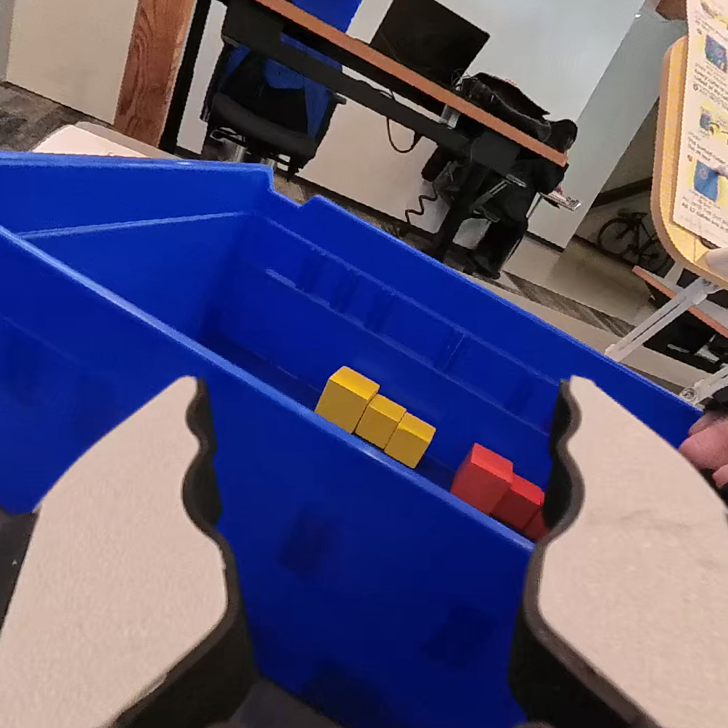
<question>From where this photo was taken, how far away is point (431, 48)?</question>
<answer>6.4 feet</answer>
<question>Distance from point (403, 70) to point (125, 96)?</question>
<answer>4.8 feet</answer>
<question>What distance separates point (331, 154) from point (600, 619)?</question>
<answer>16.2 feet</answer>
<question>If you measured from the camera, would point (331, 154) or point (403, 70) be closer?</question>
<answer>Point (403, 70)</answer>
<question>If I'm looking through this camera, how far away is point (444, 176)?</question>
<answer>15.2 feet</answer>
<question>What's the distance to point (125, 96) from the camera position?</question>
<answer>8.5 feet</answer>
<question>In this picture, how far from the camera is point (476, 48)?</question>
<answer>6.3 feet</answer>
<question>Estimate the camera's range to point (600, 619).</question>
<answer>0.2 feet</answer>
